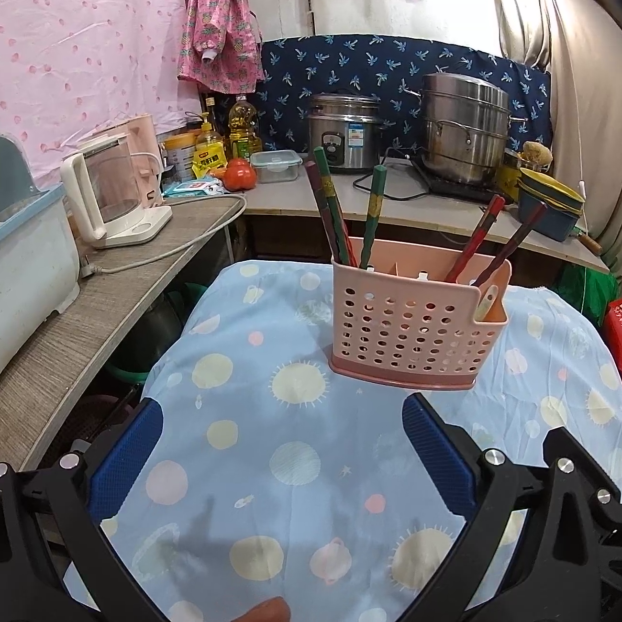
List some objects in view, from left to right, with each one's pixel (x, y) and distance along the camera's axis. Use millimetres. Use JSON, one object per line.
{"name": "white electric kettle", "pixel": [99, 180], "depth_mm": 537}
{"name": "cooking oil bottle", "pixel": [209, 154], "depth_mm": 785}
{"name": "red tomato", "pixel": [239, 175], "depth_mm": 747}
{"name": "cooking oil bottle", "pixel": [244, 140], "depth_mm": 878}
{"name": "clear plastic container", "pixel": [280, 165], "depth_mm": 768}
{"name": "chopstick", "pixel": [311, 168], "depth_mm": 184}
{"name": "chopstick", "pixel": [345, 248], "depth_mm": 240}
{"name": "silver rice cooker", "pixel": [347, 127], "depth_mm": 734}
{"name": "chopstick", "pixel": [379, 176], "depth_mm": 166}
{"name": "pink plastic utensil holder", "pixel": [397, 323], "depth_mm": 265}
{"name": "stainless steel steamer pot", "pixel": [467, 120], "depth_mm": 539}
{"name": "chopstick", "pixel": [496, 204], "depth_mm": 214}
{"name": "chopstick", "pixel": [516, 239], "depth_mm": 171}

